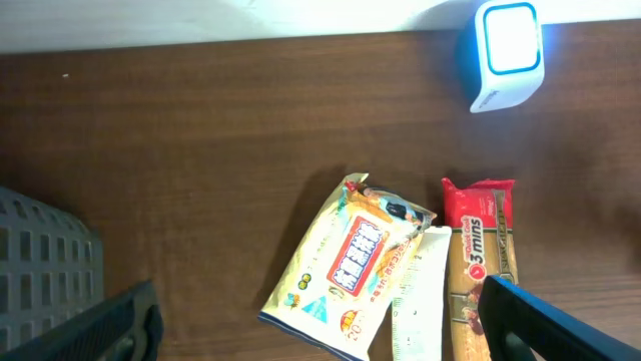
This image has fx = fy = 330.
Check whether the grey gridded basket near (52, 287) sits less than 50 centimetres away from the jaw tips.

Yes

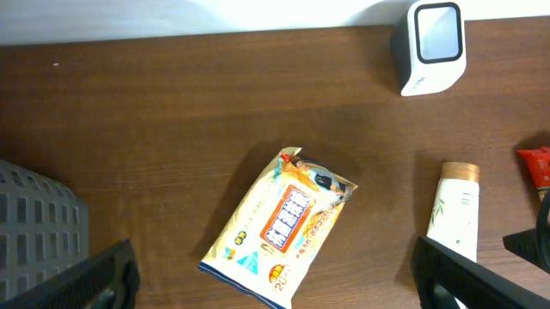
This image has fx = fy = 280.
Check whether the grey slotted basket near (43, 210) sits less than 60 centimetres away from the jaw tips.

Yes

